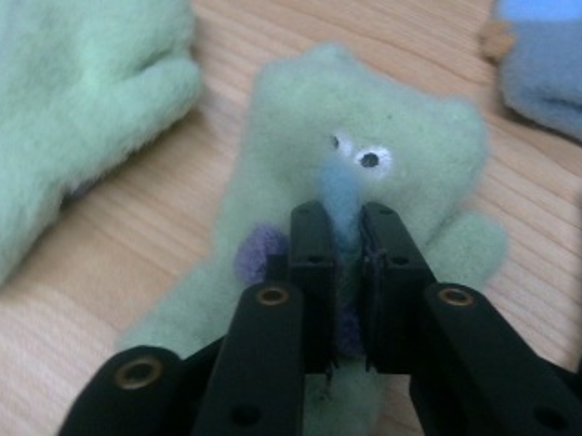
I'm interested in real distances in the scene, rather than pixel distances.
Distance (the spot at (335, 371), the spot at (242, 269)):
0.030 m
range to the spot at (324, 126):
0.093 m
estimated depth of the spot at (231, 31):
0.150 m
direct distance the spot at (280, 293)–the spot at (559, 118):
0.117 m
